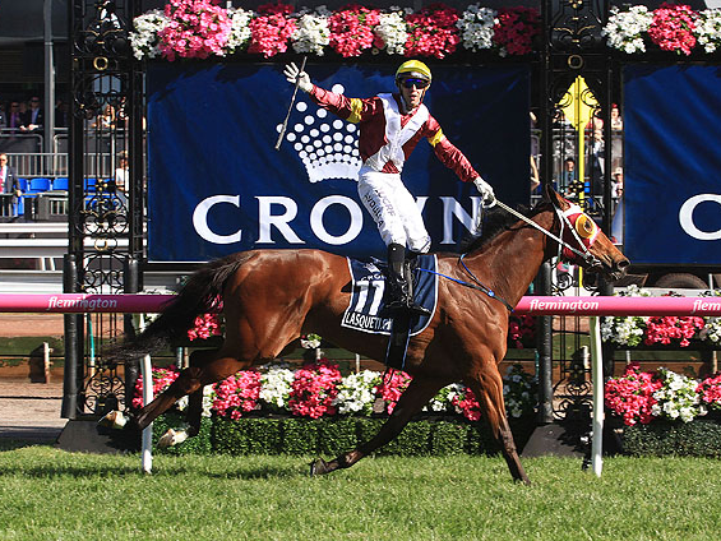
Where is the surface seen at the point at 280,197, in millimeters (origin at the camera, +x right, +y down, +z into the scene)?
(-614, -560, 15690)

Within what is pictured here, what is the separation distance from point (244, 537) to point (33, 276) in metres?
19.5

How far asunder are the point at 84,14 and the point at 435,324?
4352 mm

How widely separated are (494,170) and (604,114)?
0.98 metres

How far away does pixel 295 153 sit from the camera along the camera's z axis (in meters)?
15.7

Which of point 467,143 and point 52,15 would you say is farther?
point 52,15

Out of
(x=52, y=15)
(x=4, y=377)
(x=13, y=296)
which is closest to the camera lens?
(x=13, y=296)

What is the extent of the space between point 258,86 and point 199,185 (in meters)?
0.89

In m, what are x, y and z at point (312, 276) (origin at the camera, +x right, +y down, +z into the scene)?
(-0.30, 0.03, 12.50)

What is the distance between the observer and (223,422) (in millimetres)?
14930

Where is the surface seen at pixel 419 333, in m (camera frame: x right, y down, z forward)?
(0.36, 0.38, 12.47)

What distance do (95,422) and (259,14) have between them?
332cm

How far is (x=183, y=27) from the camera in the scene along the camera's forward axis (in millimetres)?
15336

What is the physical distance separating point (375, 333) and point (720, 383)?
3.53 m

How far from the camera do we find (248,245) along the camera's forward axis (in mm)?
15692

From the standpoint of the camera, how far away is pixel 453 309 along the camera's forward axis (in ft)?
41.2

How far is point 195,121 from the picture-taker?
15.7 meters

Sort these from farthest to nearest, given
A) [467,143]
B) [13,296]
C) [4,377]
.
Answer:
[4,377] > [467,143] > [13,296]

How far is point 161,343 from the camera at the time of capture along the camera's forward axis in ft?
41.6

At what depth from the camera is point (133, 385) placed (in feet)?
50.3

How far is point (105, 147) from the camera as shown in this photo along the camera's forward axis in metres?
32.4

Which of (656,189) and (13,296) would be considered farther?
(656,189)
